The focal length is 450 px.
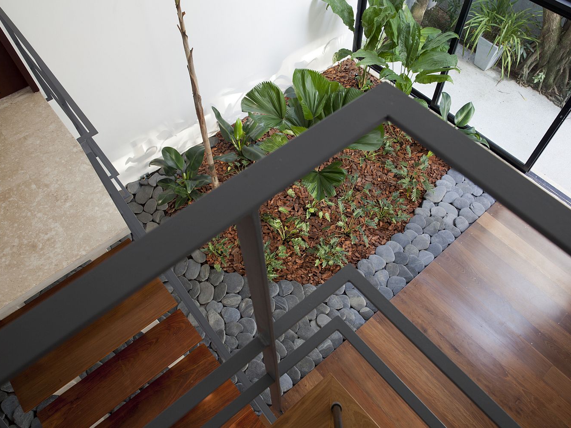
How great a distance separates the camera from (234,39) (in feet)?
10.9

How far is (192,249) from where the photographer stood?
14.4 inches

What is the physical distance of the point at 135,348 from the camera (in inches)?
82.6

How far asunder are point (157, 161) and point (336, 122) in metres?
3.09

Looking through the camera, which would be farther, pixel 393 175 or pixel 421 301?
pixel 393 175

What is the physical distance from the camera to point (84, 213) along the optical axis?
211 cm

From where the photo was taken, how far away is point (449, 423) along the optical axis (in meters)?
2.47

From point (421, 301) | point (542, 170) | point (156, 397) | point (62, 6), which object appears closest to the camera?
point (156, 397)

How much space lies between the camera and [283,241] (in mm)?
3233

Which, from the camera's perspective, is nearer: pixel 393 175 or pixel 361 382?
pixel 361 382

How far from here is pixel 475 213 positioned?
3.40 meters

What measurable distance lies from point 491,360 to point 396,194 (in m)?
1.33

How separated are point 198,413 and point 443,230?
2143 millimetres

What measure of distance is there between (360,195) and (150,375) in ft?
6.69

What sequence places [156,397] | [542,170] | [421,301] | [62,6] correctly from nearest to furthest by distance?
1. [156,397]
2. [62,6]
3. [421,301]
4. [542,170]

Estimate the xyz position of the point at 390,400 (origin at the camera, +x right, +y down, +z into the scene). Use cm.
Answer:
(59, 105, 254)

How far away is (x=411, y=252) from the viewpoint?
126 inches

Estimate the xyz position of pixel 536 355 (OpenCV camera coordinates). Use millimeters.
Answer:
(1505, 847, 2697)

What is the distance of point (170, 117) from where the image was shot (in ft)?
11.3

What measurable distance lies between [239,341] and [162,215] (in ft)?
3.66

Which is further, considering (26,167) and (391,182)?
(391,182)

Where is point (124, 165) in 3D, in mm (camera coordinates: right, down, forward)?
(-1203, -361, 3425)

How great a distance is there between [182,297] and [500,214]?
2.43 metres
